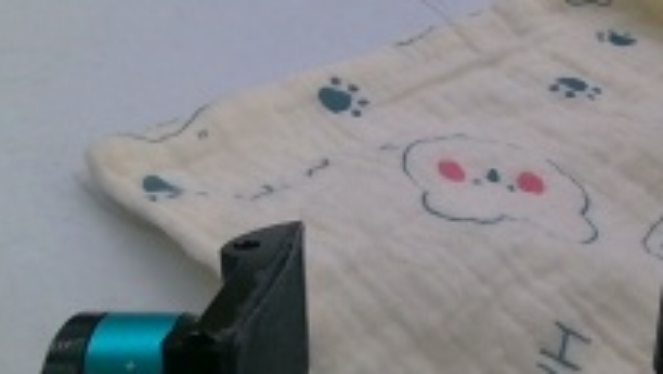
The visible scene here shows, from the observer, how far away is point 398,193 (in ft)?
0.63

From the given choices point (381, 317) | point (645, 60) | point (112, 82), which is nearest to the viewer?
point (381, 317)

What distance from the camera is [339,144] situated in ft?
0.69

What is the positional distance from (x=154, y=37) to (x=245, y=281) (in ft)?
0.58

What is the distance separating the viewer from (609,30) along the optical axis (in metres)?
0.26

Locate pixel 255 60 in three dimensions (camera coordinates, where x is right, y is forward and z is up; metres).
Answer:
(-0.024, 0.239, 0.041)

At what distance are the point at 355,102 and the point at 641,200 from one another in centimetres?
9.2

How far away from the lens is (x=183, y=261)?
0.580ft

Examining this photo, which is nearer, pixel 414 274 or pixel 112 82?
pixel 414 274

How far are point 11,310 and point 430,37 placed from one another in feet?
0.54

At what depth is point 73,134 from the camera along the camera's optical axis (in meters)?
0.21

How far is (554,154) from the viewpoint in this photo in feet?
0.69

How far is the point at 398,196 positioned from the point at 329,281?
3.5 cm

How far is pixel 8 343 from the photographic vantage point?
15.8 cm

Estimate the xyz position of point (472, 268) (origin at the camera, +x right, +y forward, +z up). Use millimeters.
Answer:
(35, 170, -20)

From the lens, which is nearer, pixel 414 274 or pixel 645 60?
pixel 414 274

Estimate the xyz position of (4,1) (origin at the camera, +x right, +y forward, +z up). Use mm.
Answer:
(-108, 255, 62)

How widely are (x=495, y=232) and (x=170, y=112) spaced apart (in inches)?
4.06

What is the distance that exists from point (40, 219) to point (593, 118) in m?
0.17

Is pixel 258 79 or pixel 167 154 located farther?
pixel 258 79

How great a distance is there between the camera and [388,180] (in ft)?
0.65

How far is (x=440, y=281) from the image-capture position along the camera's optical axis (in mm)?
166

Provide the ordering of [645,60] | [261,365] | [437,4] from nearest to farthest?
[261,365]
[645,60]
[437,4]
